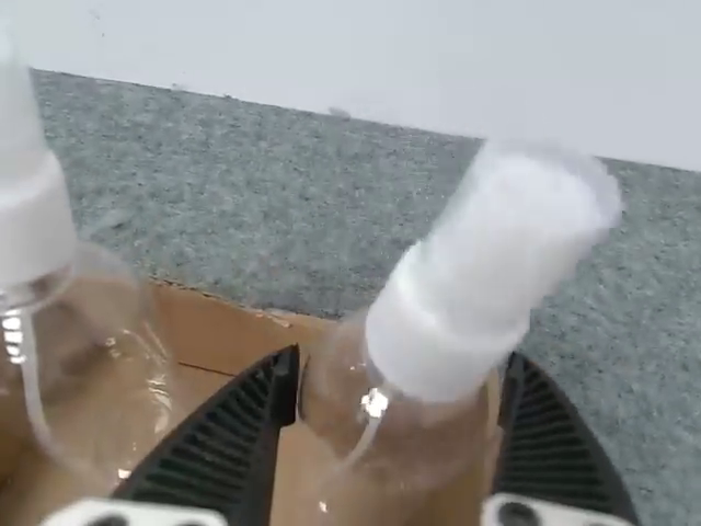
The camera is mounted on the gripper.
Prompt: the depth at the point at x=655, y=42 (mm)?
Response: ~336 mm

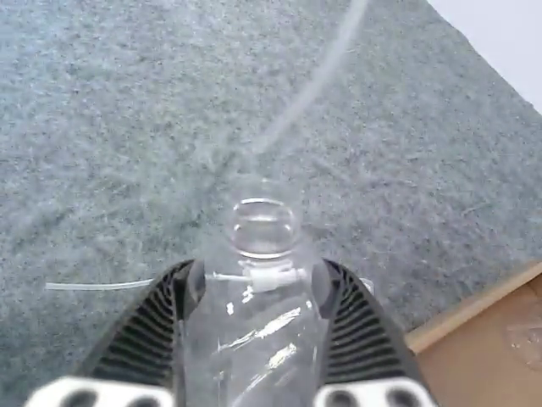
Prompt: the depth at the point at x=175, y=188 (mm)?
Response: ~247 mm

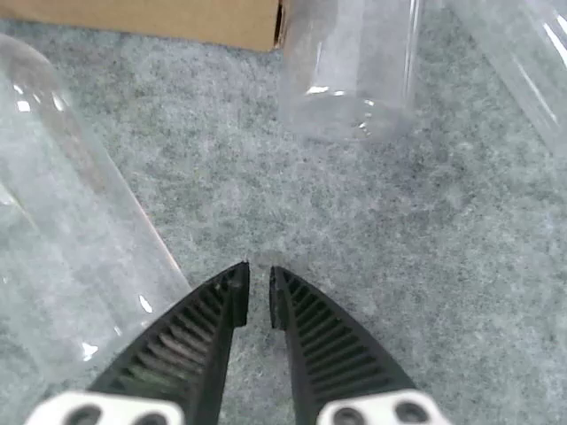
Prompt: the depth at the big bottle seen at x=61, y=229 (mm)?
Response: ~133 mm

